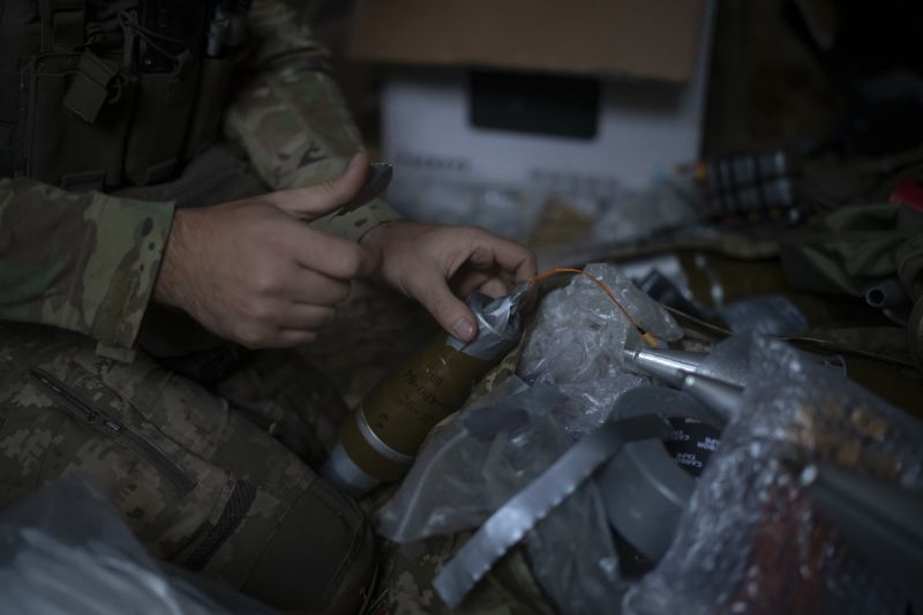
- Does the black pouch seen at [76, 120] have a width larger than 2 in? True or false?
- True
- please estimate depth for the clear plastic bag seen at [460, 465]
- The camera sees the clear plastic bag seen at [460, 465] at a depth of 32.6 in.
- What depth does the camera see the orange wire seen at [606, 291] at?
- Relative to the camera, the orange wire seen at [606, 291] sits at a depth of 37.5 in.
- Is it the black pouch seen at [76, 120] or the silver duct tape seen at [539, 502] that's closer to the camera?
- The black pouch seen at [76, 120] and the silver duct tape seen at [539, 502] differ in depth, and the closer of them is the silver duct tape.
